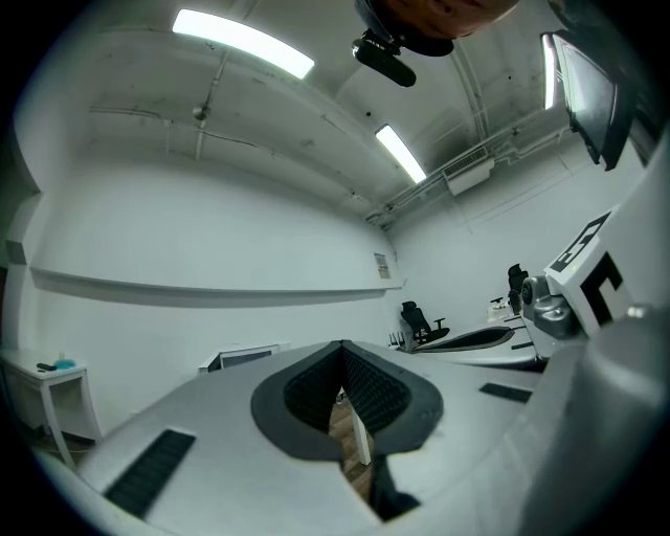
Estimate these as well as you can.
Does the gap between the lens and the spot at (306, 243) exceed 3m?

no

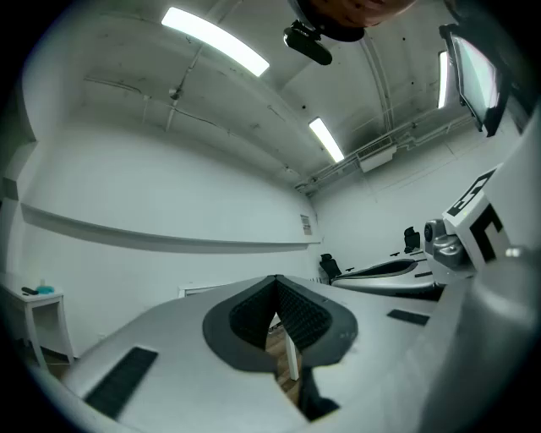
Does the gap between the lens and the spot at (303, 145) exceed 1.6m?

yes

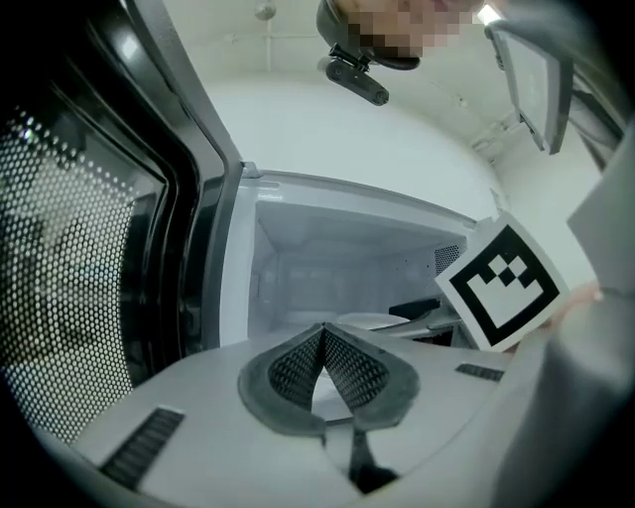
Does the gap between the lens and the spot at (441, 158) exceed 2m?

no

